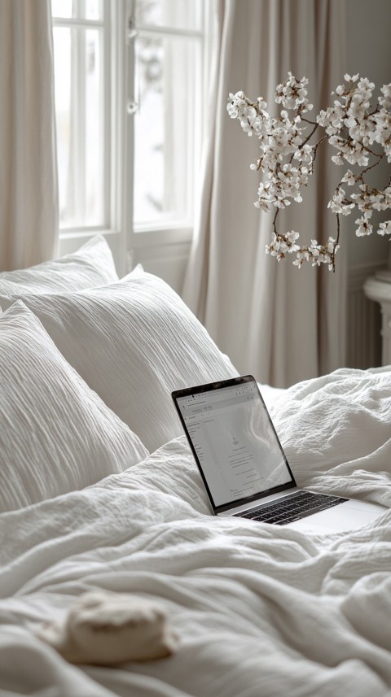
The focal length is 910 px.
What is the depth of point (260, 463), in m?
1.628
